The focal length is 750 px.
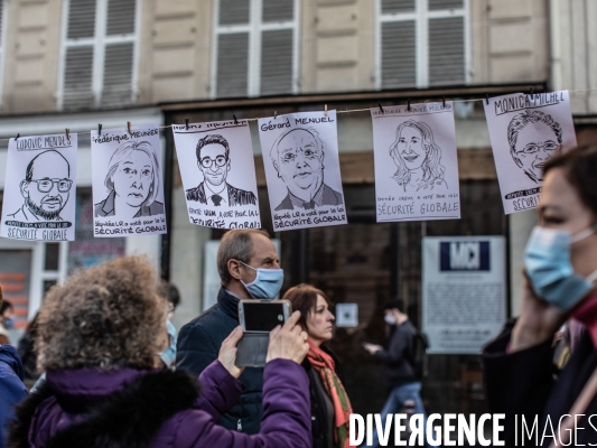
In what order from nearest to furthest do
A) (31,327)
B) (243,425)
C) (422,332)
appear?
(243,425) < (31,327) < (422,332)

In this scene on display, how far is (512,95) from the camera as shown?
4213 millimetres

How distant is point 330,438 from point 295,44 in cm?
783

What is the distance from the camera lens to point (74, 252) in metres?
11.4

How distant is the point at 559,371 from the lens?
218 cm

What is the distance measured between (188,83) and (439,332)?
5060 millimetres

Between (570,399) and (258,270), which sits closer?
(570,399)

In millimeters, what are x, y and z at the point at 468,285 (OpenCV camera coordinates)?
(2250, 807, 9935)

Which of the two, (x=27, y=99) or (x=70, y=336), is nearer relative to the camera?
(x=70, y=336)

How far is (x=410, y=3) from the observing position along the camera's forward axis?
34.8 ft

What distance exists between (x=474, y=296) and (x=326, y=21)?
14.2 ft

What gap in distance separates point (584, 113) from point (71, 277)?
8593mm

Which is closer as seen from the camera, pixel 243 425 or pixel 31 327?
pixel 243 425

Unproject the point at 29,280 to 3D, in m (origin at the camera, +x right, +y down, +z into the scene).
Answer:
(-4.16, 0.87, 11.68)

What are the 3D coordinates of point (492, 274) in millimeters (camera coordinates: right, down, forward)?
(2555, 672, 9909)

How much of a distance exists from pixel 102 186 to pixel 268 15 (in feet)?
22.4

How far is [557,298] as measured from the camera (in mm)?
1767

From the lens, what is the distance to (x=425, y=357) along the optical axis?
9870mm

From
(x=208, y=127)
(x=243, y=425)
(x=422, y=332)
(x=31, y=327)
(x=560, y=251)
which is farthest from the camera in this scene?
(x=422, y=332)

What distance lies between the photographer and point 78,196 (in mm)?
11301

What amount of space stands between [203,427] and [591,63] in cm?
913

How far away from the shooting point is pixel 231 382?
2.74 metres

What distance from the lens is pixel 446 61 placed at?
1034 cm
